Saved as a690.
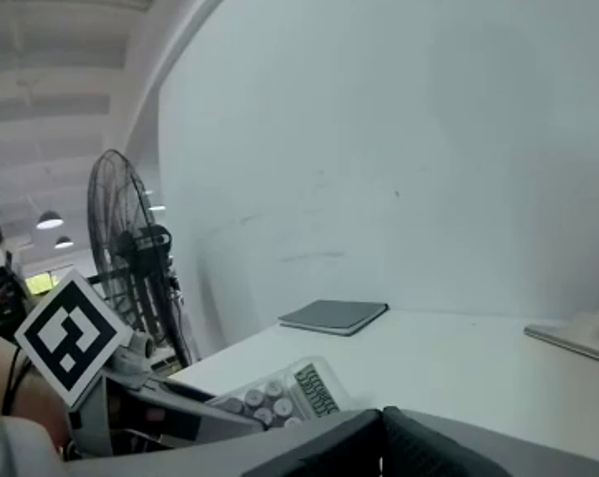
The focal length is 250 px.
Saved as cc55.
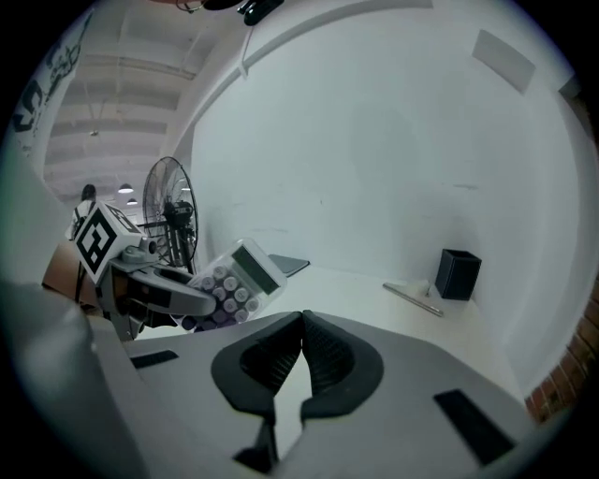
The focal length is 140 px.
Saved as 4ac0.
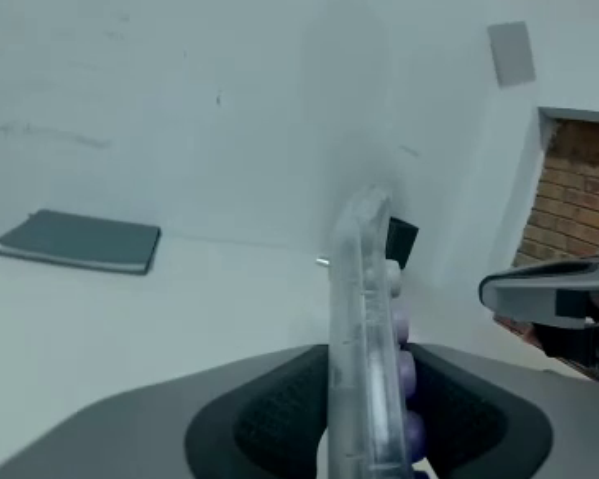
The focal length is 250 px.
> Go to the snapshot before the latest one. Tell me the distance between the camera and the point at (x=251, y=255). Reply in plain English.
It's roughly 175 millimetres from the lens.
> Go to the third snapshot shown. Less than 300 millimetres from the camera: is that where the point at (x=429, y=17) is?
No.
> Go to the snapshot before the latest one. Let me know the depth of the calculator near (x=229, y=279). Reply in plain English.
The calculator near (x=229, y=279) sits about 158 millimetres away.
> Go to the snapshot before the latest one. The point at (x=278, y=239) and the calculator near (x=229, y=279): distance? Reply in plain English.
I get 532 millimetres.
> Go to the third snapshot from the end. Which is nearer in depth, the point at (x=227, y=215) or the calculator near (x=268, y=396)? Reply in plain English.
The calculator near (x=268, y=396) is nearer.
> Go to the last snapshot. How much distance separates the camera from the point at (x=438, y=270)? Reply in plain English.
The depth is 850 millimetres.
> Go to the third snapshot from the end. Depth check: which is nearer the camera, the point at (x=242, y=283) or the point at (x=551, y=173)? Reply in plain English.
the point at (x=551, y=173)
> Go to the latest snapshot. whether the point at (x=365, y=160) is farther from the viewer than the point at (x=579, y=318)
Yes.
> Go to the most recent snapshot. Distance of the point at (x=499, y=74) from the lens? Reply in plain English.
Estimated at 624 millimetres.
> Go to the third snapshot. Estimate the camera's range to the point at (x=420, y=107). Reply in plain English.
Approximately 568 millimetres.
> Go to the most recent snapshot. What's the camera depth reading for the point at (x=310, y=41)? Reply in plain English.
422 millimetres from the camera.
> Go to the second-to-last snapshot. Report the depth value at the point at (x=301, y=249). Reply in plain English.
616 millimetres from the camera.
